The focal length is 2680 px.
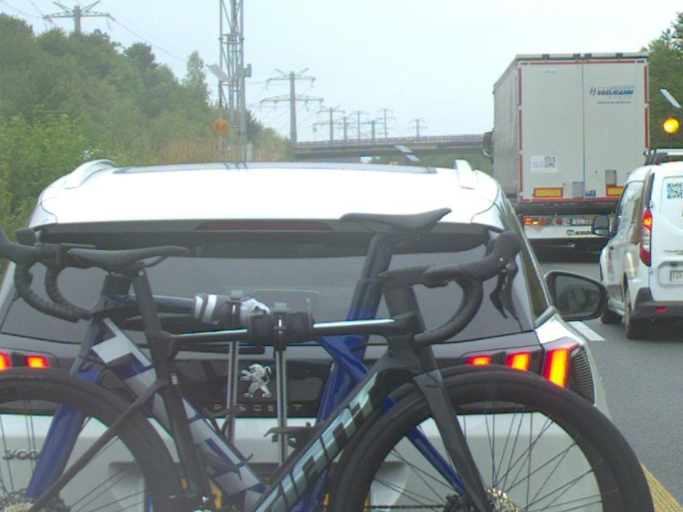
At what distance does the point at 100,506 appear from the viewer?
6271mm

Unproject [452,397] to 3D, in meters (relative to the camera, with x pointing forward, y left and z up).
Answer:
(5.69, -0.24, -0.30)

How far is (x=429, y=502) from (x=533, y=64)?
151 ft

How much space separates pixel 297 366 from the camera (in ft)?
18.7

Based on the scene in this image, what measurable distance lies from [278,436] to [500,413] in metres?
0.70

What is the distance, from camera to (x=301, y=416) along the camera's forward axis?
592cm

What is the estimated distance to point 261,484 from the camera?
5.92m

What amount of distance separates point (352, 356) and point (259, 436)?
1.77 feet

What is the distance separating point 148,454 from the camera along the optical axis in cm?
558

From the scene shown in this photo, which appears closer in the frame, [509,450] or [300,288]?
[300,288]

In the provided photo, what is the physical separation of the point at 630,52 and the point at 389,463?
4650cm

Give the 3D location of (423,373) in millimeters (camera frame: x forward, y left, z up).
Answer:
(5559, -169, -242)

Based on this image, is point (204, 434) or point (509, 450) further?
point (509, 450)

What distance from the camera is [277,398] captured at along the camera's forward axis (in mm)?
6123

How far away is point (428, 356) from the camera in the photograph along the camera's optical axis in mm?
5577

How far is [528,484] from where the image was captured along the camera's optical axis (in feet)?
20.4

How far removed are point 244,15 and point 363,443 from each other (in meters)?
59.6

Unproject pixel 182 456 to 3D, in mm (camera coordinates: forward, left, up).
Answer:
(6115, 360, -453)

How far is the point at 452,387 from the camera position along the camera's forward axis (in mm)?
5997

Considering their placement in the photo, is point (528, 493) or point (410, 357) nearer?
point (410, 357)

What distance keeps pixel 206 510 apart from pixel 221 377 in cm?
30
